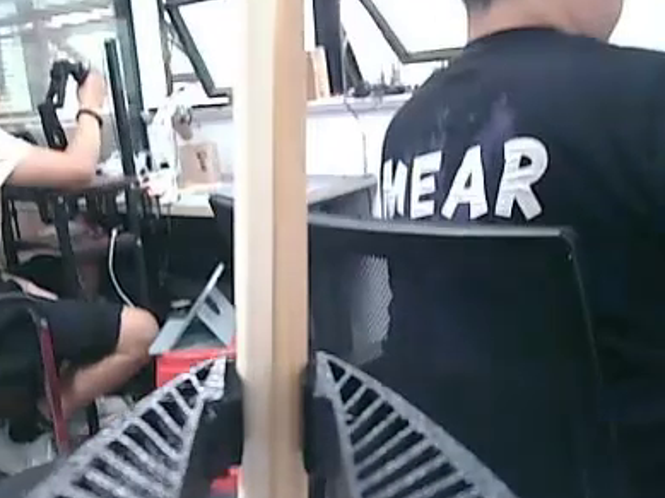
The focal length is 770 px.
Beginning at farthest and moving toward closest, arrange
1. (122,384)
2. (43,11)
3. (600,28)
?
(43,11)
(122,384)
(600,28)

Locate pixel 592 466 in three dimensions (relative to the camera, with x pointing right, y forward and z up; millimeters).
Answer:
(208, 632, -174)

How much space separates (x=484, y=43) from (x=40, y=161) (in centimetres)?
120.2

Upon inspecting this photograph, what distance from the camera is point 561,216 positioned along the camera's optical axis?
636 millimetres

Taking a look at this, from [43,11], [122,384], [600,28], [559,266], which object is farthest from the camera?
[43,11]

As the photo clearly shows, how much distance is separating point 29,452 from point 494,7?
130.0 centimetres

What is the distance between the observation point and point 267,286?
0.126m

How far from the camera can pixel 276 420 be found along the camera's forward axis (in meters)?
0.129

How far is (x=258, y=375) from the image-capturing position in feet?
0.419

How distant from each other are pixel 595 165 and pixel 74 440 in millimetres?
1289

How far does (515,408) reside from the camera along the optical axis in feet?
2.159

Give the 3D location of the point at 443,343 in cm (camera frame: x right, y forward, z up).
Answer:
(9.7, 67.8, -8.2)

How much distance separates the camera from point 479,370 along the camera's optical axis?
66.6 centimetres

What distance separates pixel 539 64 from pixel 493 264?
185mm

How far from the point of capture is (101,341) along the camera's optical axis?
157.6cm

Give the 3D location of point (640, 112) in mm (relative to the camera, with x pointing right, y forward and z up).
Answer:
(239, 609, 106)

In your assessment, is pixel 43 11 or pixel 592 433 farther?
pixel 43 11

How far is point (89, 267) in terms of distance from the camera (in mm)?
1758

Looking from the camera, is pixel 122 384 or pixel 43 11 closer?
pixel 122 384

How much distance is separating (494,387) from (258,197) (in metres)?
0.574

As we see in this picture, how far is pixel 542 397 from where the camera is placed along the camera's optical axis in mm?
640

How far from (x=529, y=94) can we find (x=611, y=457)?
0.995 ft

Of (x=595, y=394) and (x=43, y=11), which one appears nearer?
(x=595, y=394)
